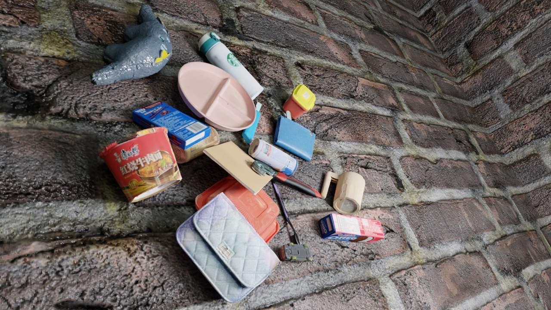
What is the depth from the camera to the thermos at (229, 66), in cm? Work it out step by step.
Edge pixels: (202, 36), (256, 97)
True size across the line of sight: about 23.5 cm
Size in the image = sqrt((256 - 202)^2 + (97 - 36)^2) = 81 px
Focal length: about 390 px
Depth = focal length * true size / size in the image = 390 * 23.5 / 81 = 113.1 cm
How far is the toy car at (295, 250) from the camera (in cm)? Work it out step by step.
Edge pixels: (279, 251), (311, 252)
True size across the line of sight: about 7.8 cm
Size in the image = sqrt((311 - 279)^2 + (252 - 251)^2) = 32 px
Depth = focal length * true size / size in the image = 390 * 7.8 / 32 = 95.1 cm
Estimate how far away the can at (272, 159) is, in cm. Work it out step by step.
Edge pixels: (250, 144), (296, 169)
True size across the line of sight: about 14.3 cm
Size in the image = sqrt((296 - 250)^2 + (169 - 144)^2) = 52 px
Depth = focal length * true size / size in the image = 390 * 14.3 / 52 = 107.2 cm
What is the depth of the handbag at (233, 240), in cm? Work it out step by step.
Edge pixels: (197, 210), (259, 285)
True size across the line of sight: about 19.4 cm
Size in the image = sqrt((259 - 197)^2 + (285 - 210)^2) = 97 px
Depth = focal length * true size / size in the image = 390 * 19.4 / 97 = 78.0 cm
